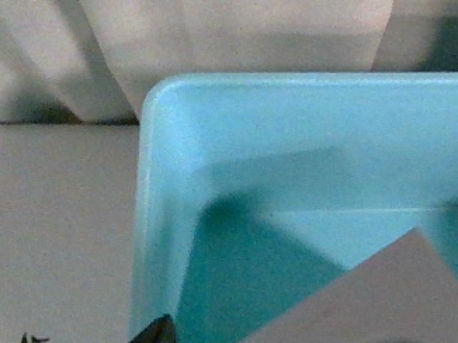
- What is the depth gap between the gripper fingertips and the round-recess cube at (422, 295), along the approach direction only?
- approx. 6.6 centimetres
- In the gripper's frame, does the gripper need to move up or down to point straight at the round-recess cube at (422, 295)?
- down
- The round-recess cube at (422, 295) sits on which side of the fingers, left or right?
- right
